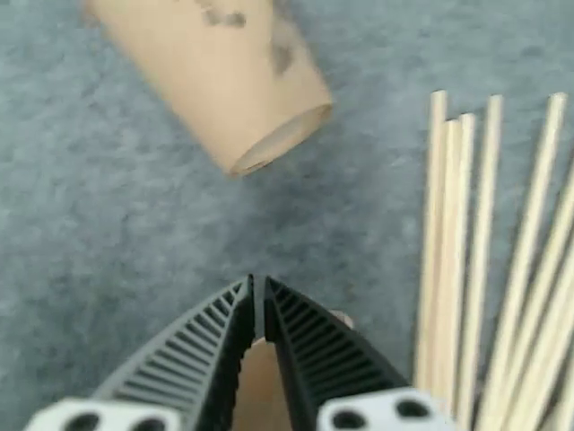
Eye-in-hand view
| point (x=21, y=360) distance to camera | 6in. |
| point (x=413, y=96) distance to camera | 6in. |
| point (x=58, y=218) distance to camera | 6in. |
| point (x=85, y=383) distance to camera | 6in. |
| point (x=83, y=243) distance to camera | 6in. |
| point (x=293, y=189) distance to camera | 6in. |
